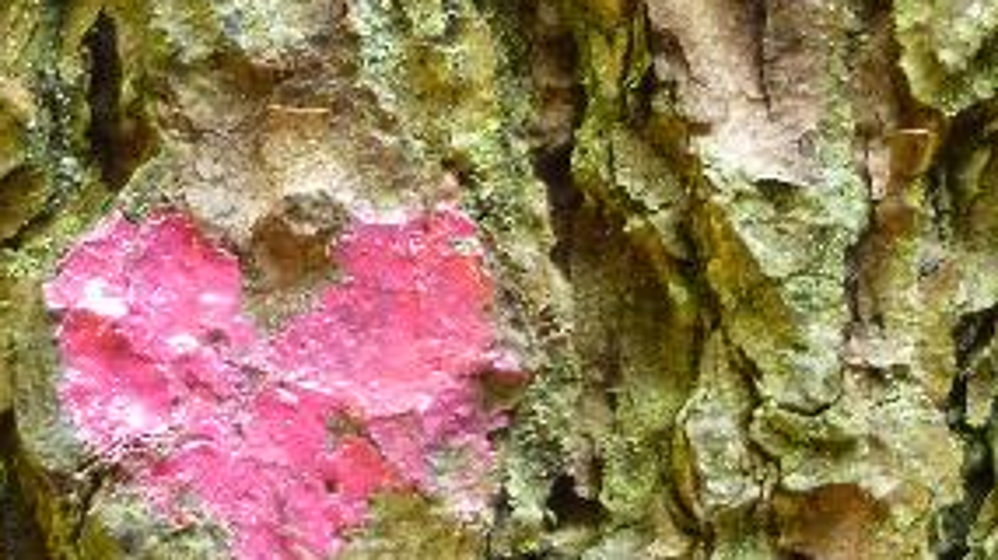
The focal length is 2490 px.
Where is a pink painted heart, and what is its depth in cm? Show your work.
Location: (281, 386)
Edge pixels: (64, 372), (495, 404)
Size in the image = √((495 − 64)² + (404 − 372)²) = 432 px
Physical size ≈ 5.8 cm
Distance = focal length × physical size / size in the image = 2490 × 5.8 / 432 = 33.4 cm
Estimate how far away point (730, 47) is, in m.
0.341
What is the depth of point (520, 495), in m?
0.339
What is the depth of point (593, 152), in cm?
34.3
